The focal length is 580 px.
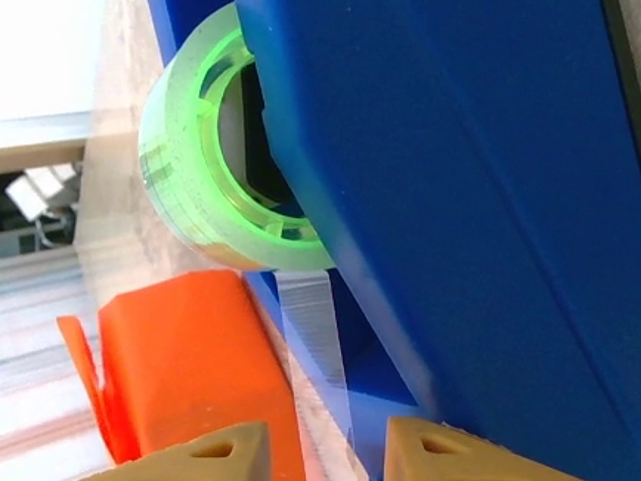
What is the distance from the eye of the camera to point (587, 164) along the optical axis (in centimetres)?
9.2

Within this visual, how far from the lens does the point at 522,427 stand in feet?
0.28

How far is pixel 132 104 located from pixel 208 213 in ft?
1.22

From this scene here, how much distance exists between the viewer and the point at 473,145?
0.08 m

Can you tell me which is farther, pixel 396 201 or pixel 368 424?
pixel 368 424

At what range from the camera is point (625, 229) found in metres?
0.09

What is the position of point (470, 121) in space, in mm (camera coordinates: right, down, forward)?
(22, -17, 83)

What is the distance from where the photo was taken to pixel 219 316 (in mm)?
268

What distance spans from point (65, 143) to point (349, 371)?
67.9 centimetres

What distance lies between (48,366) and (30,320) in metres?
0.07

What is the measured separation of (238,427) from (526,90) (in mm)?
67

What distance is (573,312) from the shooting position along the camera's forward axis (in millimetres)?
88

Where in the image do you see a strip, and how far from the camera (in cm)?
(316, 329), 10.1 cm

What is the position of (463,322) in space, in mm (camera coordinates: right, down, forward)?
(20, 12, 82)

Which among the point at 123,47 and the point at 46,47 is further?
the point at 46,47

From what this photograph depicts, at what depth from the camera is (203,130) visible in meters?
0.08

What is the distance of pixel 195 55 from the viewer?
0.266 ft

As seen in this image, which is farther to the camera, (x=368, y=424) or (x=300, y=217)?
(x=368, y=424)
